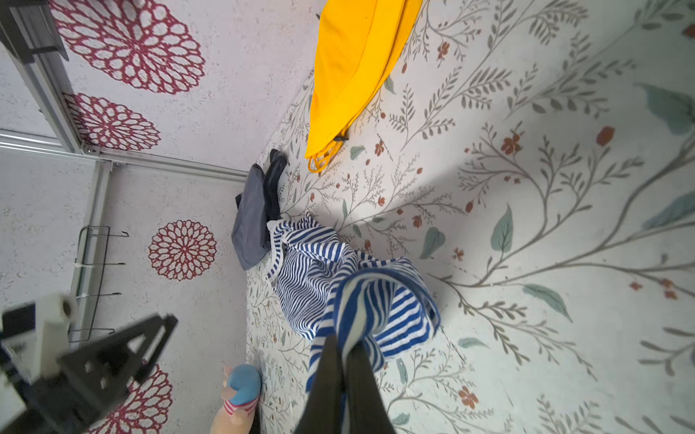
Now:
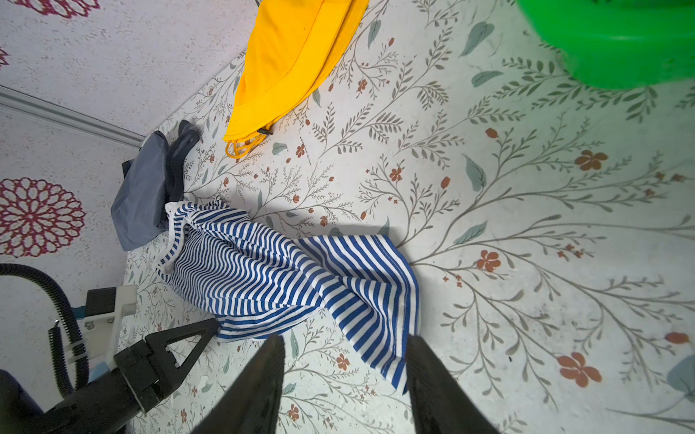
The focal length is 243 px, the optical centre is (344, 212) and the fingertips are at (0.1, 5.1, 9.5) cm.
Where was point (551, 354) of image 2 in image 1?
out of view
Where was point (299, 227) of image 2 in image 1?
[389, 232]
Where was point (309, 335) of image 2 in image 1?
[418, 358]
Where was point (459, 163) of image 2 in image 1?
[630, 99]
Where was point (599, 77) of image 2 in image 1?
out of view
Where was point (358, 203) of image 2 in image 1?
[460, 193]
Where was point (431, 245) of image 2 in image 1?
[594, 235]
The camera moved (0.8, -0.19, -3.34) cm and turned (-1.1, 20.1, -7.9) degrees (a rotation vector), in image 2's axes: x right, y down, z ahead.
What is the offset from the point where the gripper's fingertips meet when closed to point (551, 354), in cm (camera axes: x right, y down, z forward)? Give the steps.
Match in image 1: out of view, so can't triangulate
Estimated depth ≈ 16.1 cm
Right of the camera ≈ 13.8 cm
Down from the camera ≈ 8.8 cm
From the fingertips = (right, down, depth) − fingertips = (13.8, 8.8, 16.1) − (0.1, 5.1, 9.5) = (13.7, 3.7, 6.6) cm
Between the fingers? no
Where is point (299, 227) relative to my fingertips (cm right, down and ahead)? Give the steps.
Match in image 1: (389, 232)
Lens distortion: small
With the camera's turn undone = (389, 232) rotated by (1.1, -20.1, 7.9) degrees = (300, 227)
Parallax in x = 300 − 299 = 1 px, too small to triangulate
Estimated depth ≈ 30.6 cm
Right of the camera ≈ -5.7 cm
Down from the camera ≈ 1.7 cm
From the fingertips = (right, down, depth) − fingertips = (-5.7, 1.7, 30.6) − (0.1, 5.1, 9.5) = (-5.8, -3.4, 21.1) cm
Between the fingers? no
